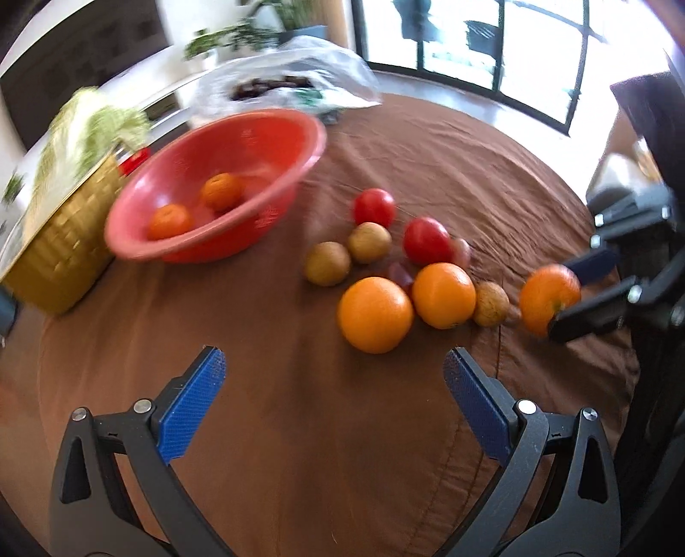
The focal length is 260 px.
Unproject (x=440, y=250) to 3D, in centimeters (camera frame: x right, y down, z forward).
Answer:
(6.4, -1.5, 14.9)

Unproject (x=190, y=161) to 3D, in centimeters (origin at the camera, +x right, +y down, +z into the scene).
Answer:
(-15.4, -12.0, 23.3)

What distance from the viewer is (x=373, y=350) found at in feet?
0.403

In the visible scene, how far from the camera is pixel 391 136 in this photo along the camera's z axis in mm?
272

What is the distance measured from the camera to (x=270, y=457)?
0.109 metres

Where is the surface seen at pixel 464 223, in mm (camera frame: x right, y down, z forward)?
(101, -40, 185)

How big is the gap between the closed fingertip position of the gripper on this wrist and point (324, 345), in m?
0.014

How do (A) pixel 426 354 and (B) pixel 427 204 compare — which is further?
(B) pixel 427 204

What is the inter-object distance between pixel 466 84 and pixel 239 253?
2348 mm

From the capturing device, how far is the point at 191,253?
6.04 inches

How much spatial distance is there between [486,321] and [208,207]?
22.8cm

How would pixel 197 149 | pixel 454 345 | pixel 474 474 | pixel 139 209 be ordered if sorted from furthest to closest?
pixel 197 149
pixel 139 209
pixel 454 345
pixel 474 474

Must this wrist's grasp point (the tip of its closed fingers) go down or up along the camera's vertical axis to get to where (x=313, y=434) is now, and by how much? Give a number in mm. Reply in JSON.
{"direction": "down", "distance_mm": 46}

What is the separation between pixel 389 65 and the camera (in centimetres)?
189.7

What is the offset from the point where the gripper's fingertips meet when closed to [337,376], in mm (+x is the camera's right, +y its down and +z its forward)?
(2, 19, 2)

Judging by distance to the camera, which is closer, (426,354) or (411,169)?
(426,354)

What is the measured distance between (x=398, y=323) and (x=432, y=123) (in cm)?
29.4

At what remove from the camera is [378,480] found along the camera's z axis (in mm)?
98

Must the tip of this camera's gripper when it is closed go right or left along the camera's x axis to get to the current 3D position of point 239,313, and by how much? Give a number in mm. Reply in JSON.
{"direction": "left", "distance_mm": 61}

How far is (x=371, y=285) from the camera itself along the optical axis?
128 mm

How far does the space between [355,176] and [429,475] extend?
23.2 centimetres

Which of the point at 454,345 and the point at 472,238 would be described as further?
the point at 472,238

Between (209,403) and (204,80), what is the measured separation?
40.4 centimetres

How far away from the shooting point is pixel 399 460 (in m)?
0.103

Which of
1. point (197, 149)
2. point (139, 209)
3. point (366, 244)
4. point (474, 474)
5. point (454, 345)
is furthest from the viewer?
point (197, 149)

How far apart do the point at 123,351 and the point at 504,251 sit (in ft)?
0.983

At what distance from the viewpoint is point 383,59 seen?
196.9 centimetres
